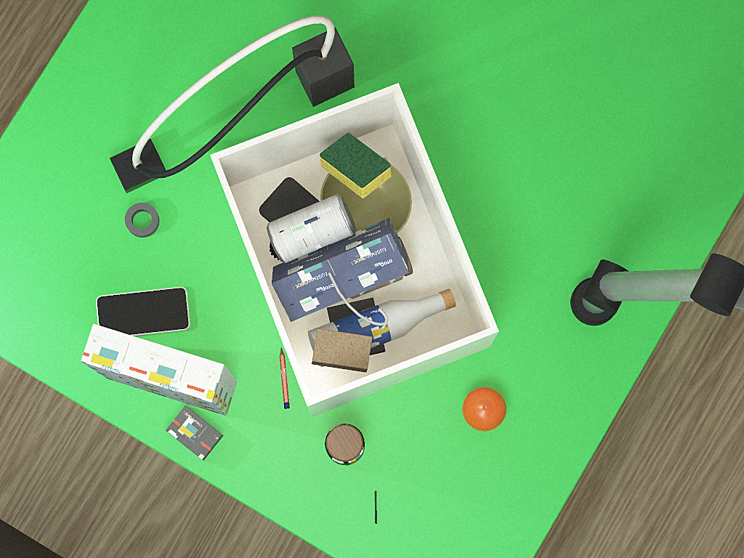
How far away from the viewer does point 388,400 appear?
291.1 cm

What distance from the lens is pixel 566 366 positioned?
2919 mm

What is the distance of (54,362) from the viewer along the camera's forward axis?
2.919 metres

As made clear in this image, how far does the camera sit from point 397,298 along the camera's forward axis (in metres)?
2.931

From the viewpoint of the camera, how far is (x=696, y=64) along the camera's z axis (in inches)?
117.69

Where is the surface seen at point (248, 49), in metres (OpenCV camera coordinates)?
(-0.179, -0.334, 2.699)

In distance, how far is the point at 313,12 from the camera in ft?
9.846

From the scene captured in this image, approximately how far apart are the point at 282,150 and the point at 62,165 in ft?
1.230

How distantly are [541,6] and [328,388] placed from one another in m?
0.709

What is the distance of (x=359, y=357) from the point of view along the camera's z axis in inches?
109.57

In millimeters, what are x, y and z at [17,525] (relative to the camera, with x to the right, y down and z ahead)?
(-668, 464, 3488)

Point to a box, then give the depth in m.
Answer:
(194, 433), 2.877 m

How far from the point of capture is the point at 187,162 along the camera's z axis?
280.2cm

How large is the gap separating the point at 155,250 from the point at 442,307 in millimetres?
468

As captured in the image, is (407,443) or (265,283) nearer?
(265,283)

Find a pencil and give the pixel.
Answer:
(284, 380)

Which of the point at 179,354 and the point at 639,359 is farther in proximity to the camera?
the point at 639,359

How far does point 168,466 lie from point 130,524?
0.428 feet

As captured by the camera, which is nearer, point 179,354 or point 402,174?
point 179,354
